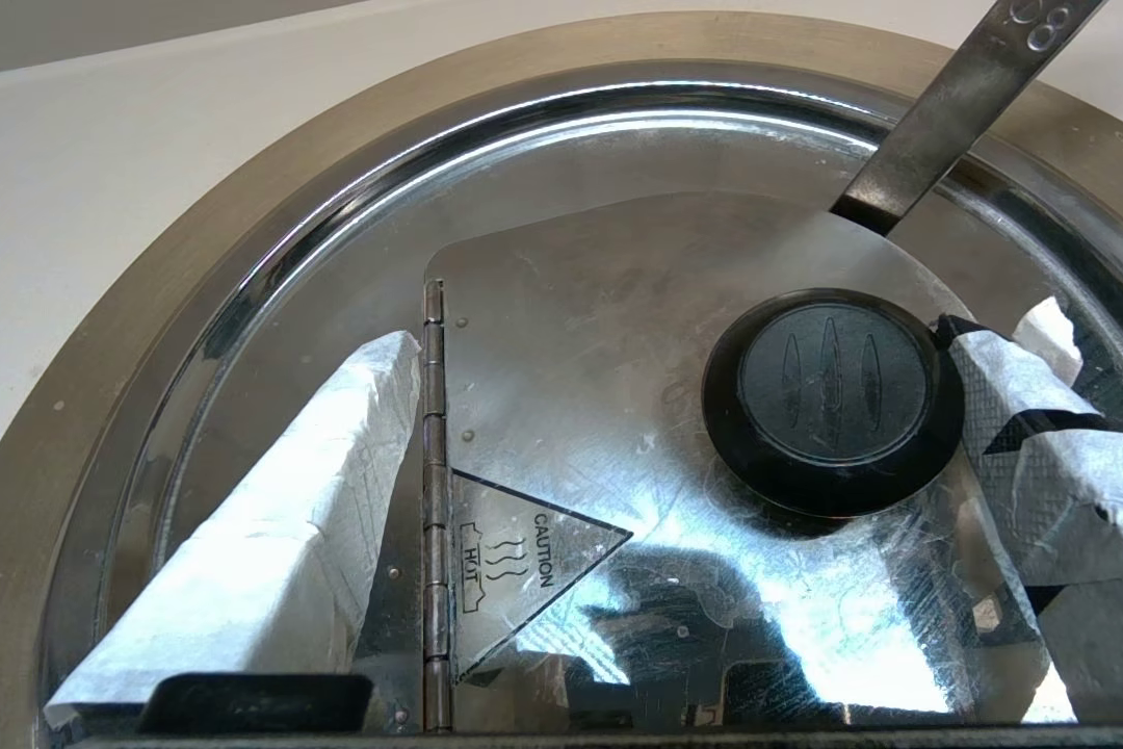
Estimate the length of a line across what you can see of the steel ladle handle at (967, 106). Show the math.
Physical size ~ 1.4 cm
Edge pixels: (936, 77), (988, 125)
Apparent size = sqrt((988 - 936)**2 + (125 - 77)**2) = 71 px
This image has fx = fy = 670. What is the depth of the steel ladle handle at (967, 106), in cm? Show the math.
Distance from the camera = focal length * physical size / apparent size = 670 * 1.4 / 71 = 13.2 cm
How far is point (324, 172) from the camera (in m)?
0.178
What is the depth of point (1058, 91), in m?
0.178
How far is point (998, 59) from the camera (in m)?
0.125
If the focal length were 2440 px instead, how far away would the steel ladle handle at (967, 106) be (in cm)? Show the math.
Distance from the camera = focal length * physical size / apparent size = 2440 * 1.4 / 71 = 48.1 cm
